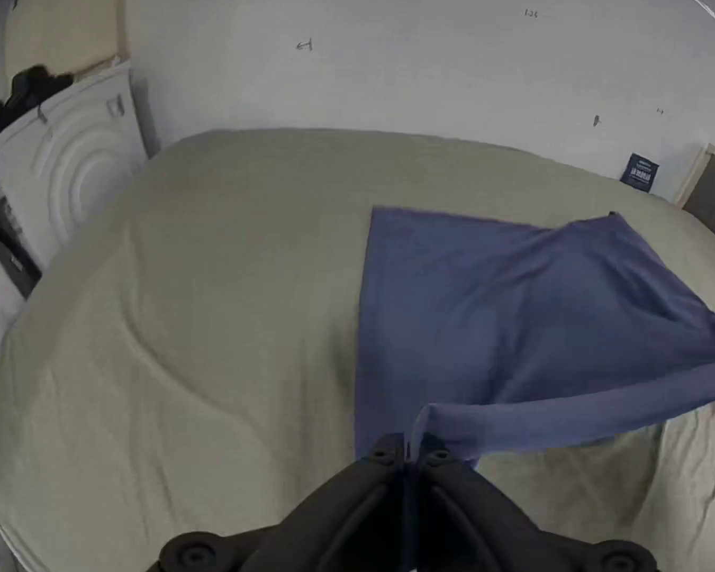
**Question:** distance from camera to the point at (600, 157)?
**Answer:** 797 millimeters

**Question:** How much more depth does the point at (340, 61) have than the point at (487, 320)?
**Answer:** 483 millimeters

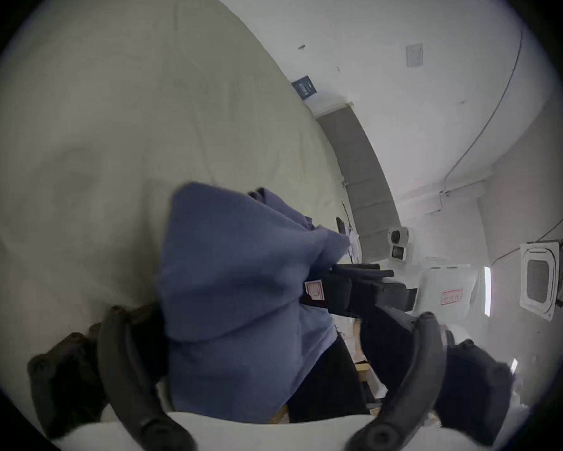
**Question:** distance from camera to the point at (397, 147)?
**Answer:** 1846 millimeters

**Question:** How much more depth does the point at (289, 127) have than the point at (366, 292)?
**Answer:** 276 millimeters

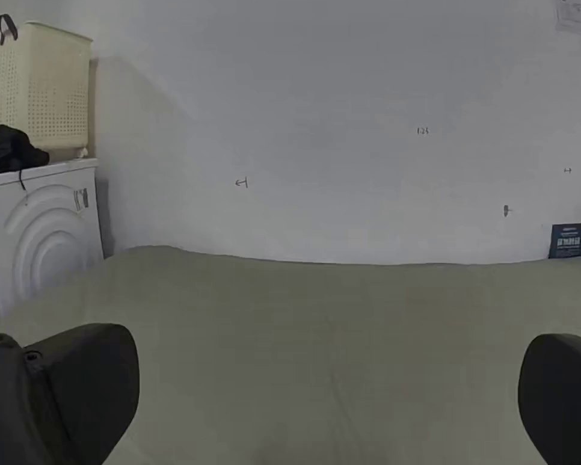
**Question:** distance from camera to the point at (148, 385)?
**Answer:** 559 millimeters

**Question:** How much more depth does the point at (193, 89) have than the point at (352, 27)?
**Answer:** 171 millimeters

